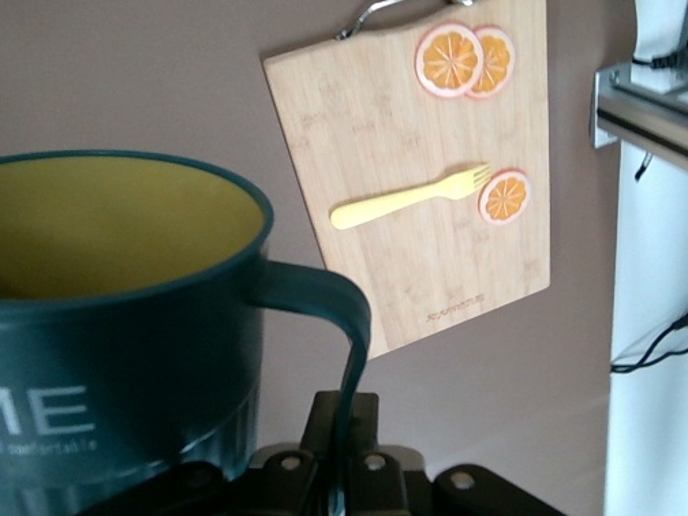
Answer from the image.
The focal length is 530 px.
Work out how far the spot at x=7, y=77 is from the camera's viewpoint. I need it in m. The depth is 0.366 m.
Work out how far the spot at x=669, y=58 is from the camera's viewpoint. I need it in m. The depth is 0.490 m.
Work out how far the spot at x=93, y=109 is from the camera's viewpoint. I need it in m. The depth is 0.391 m.
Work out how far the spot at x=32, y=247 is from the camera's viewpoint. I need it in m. The depth is 0.151 m.
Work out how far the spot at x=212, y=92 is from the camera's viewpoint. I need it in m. The depth is 0.406 m.
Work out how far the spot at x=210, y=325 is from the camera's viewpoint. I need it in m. The depth is 0.107 m.
